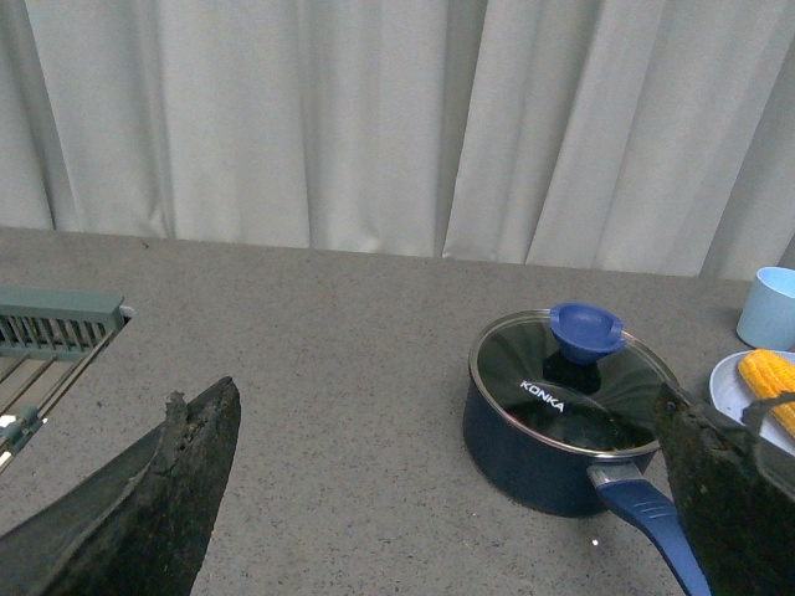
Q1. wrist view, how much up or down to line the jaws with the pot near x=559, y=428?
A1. Offset is 18.8 centimetres down.

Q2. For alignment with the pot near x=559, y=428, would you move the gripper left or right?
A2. Should be right.

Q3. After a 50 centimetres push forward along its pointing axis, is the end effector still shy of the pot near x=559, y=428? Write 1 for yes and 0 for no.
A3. 0

